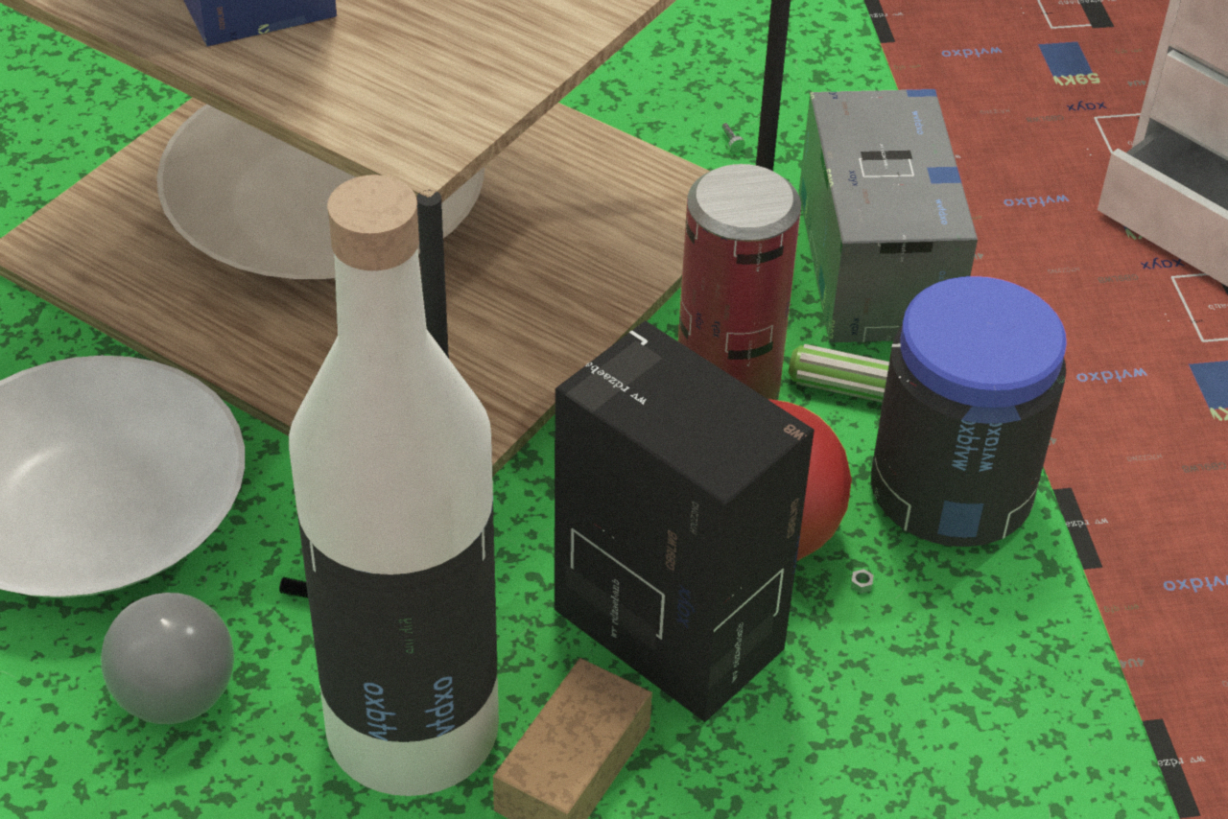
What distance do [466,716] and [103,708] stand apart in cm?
17.2

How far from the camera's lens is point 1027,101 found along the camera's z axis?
2.571 metres

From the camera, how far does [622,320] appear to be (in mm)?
1095

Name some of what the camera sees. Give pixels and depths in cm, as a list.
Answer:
- bottle (396, 518): 77.0 cm
- bolt (734, 141): 119.8 cm

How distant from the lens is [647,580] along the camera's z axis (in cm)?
89.8

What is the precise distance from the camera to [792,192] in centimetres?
97.7

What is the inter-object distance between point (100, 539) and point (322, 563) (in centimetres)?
22.7

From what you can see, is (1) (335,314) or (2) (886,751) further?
(1) (335,314)

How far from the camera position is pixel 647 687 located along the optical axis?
94.4 centimetres

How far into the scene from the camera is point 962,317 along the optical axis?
95.3 cm

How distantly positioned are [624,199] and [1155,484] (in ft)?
3.729

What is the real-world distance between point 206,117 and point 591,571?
39.8 centimetres

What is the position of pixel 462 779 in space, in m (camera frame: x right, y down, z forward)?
(-0.065, 0.160, 0.907)

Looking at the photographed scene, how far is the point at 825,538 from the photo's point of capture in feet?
3.172

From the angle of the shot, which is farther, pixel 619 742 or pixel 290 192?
pixel 290 192

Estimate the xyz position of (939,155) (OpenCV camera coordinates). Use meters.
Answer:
(0.170, -0.132, 1.096)

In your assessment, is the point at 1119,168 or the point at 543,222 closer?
the point at 543,222

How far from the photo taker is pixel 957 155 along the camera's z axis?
249.5 cm
